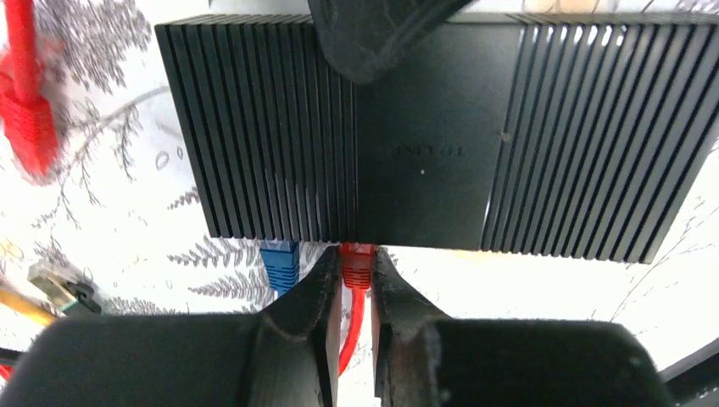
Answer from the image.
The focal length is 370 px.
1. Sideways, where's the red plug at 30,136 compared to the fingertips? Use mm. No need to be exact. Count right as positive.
-117
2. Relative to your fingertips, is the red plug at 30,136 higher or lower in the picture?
higher
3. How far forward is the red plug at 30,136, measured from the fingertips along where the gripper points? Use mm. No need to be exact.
21
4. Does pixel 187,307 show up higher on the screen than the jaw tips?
no
